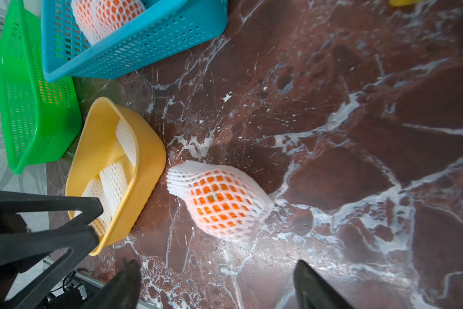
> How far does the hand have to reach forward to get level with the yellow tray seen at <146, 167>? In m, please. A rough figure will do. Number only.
0.17
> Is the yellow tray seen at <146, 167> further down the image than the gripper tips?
no
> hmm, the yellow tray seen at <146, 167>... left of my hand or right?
left
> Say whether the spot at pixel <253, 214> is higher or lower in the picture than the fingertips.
higher
